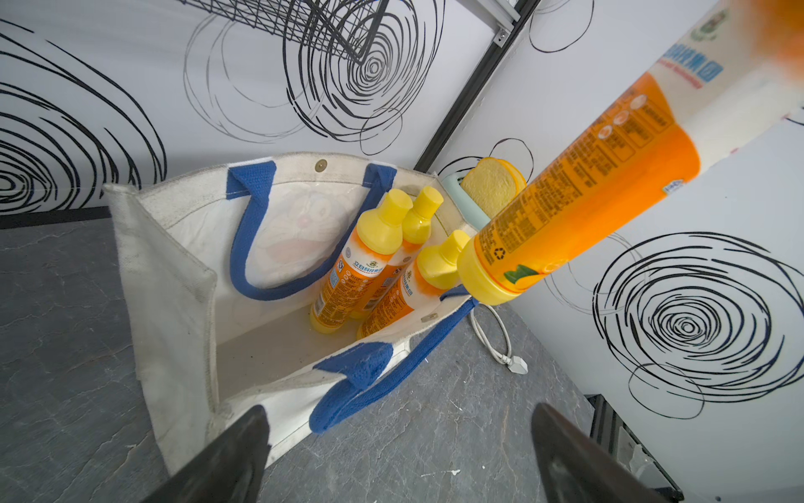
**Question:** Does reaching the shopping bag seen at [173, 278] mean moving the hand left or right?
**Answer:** Left, as far as I can tell.

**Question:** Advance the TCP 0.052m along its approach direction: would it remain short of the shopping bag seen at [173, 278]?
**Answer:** Yes.

